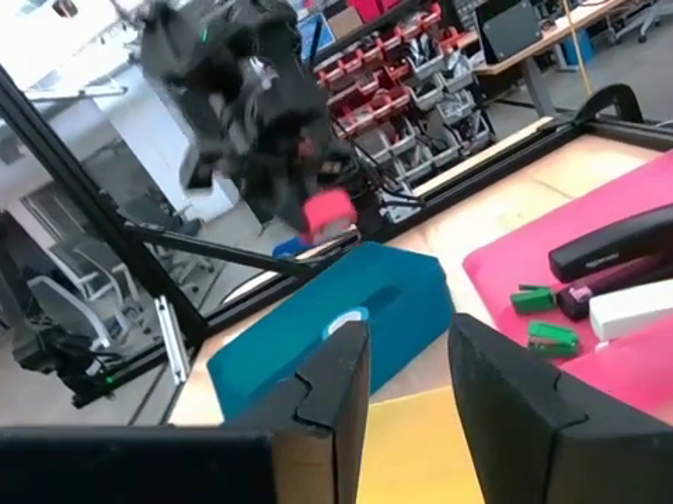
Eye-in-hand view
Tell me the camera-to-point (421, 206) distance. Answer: 2.4ft
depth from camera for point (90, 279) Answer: 12.6ft
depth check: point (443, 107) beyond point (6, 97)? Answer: yes
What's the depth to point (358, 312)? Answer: 1.9ft
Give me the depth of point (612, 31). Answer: 13.8ft
